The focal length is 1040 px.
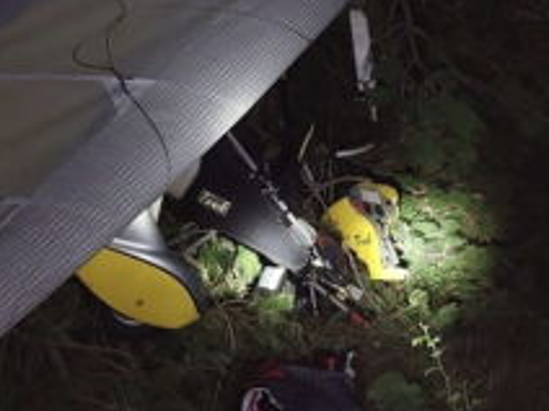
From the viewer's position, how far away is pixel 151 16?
161 inches

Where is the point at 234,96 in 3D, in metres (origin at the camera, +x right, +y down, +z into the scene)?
(-0.15, -0.41, 3.91)

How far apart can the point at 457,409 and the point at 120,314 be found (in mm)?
1491

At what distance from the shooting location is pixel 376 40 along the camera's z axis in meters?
5.30

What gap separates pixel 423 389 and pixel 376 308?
2.29 ft

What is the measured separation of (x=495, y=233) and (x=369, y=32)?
122 centimetres

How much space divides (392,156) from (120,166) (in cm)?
213

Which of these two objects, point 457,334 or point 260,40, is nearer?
point 260,40

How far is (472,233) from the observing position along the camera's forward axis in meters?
5.38

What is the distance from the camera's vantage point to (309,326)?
4.95m

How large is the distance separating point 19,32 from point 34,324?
117 cm

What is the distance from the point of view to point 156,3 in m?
4.13

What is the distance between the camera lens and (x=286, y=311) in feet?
16.2

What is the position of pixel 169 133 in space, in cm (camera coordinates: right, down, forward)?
(-38, -26, 378)

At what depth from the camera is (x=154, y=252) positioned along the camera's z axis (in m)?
4.46

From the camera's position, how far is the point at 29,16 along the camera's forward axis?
4.19 meters

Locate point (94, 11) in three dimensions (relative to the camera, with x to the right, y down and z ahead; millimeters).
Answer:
(-721, -780, 4168)

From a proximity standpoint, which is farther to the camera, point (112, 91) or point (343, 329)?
point (343, 329)

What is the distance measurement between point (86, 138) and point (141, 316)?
1.08 m

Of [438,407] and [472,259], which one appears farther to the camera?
[472,259]

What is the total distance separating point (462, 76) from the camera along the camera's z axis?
5.07 meters
